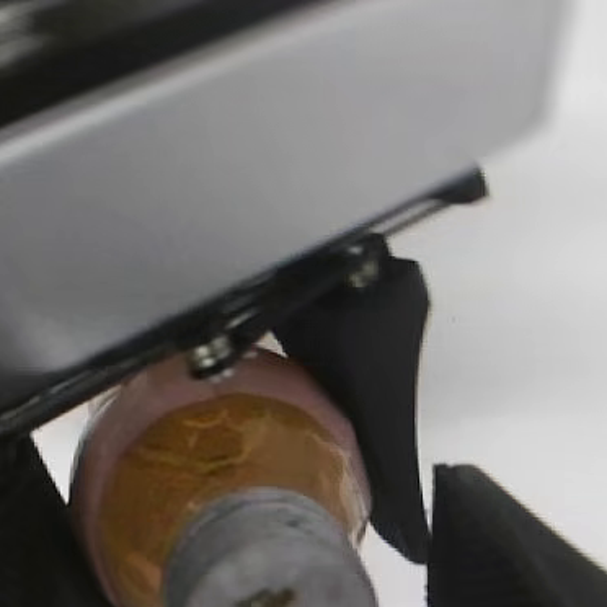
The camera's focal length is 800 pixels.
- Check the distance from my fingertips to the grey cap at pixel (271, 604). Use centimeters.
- about 2.2 centimeters
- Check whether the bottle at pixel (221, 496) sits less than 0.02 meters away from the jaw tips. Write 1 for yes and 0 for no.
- 1
